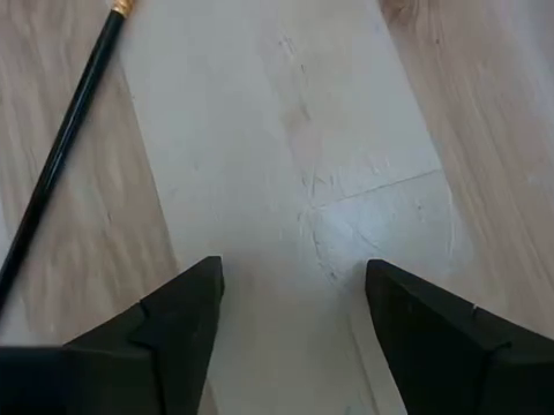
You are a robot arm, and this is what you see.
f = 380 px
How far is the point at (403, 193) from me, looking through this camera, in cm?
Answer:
11.4
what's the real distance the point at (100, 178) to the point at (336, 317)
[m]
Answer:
0.080
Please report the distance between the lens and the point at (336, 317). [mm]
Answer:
108
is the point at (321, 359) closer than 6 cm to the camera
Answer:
no
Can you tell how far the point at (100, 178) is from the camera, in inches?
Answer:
4.3
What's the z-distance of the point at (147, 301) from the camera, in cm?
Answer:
7.4
